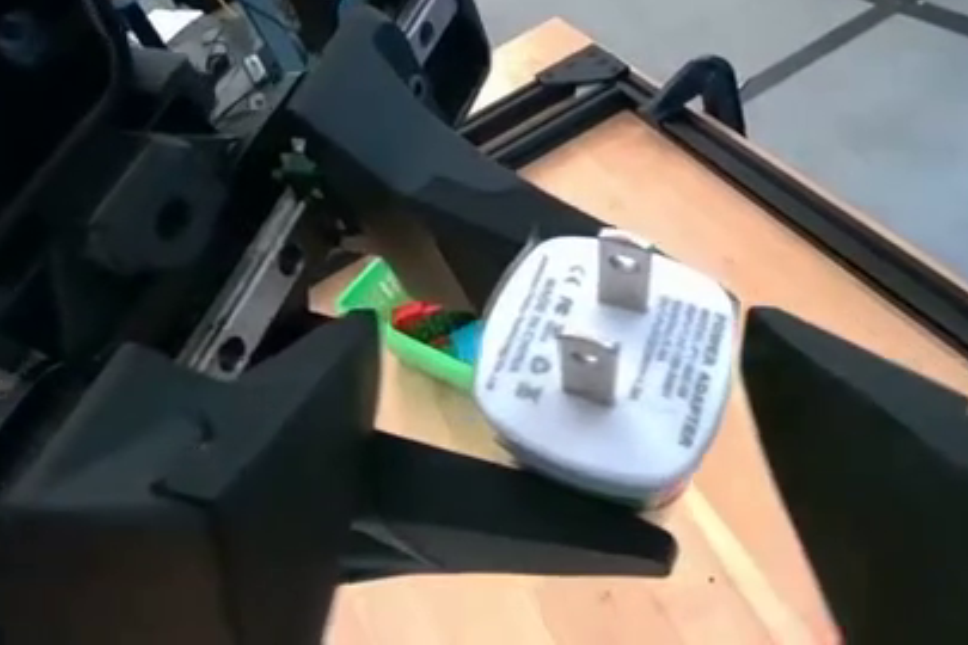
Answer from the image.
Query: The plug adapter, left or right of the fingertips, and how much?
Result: right: 0.2 centimetres
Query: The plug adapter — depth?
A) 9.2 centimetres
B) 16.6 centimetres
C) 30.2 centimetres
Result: A
